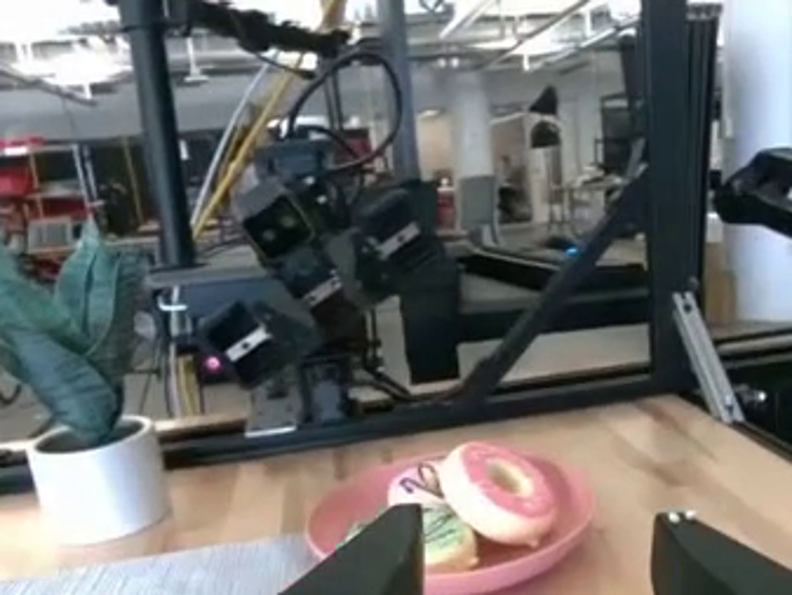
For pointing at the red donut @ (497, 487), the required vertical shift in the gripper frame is down.
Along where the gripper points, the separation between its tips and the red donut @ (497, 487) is 36.5 cm.
